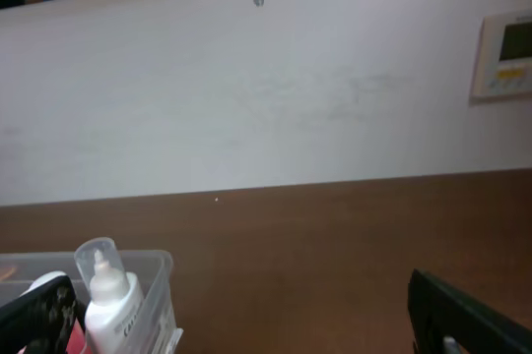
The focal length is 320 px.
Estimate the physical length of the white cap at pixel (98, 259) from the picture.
50 mm

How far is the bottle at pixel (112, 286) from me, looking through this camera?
250 mm

